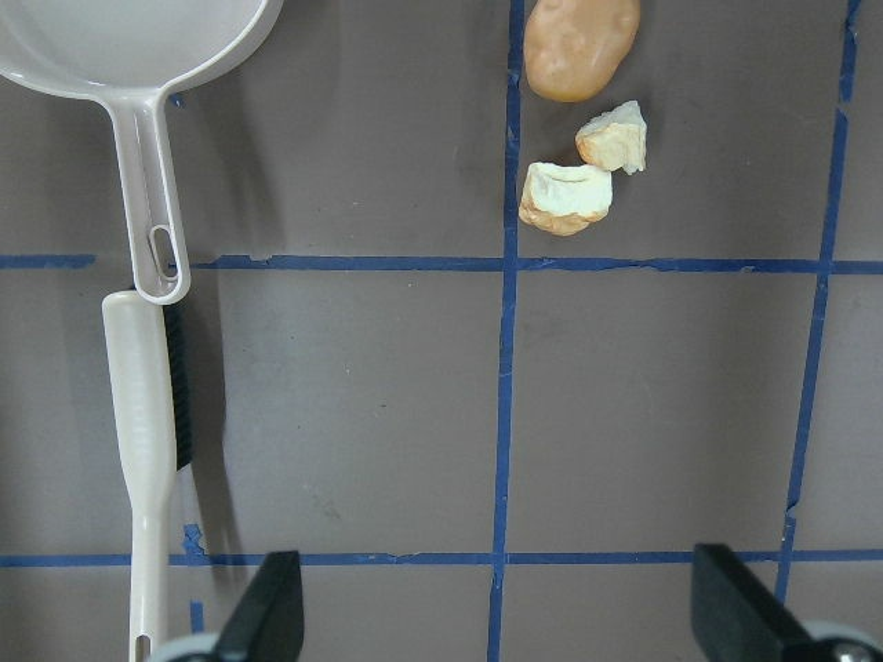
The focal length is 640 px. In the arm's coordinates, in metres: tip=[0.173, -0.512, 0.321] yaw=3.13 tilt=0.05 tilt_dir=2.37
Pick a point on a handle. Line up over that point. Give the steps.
Handle: at (140, 117)
Where the gripper would land: (448, 350)
Error right in the picture ~ -0.180 m
Error up in the picture ~ 0.157 m
Picture right, in the arm's axes = (cos(yaw), sin(yaw)) = (cos(3.13), sin(3.13)) = (-1.000, 0.012)
Picture up, in the arm's axes = (-sin(yaw), cos(yaw)) = (-0.012, -1.000)
Move = error right * picture right + error up * picture up = -0.180 * (-1.000, 0.012) + 0.157 * (-0.012, -1.000) = (0.178, -0.159) m
Goal = tip + move = (0.173, -0.512) + (0.178, -0.159) = (0.351, -0.671) m
Length of the move = sqrt(0.178**2 + (-0.159)**2) = 0.239 m
Lined up already (within 0.02 m)? 0.239 >= 0.02, so no
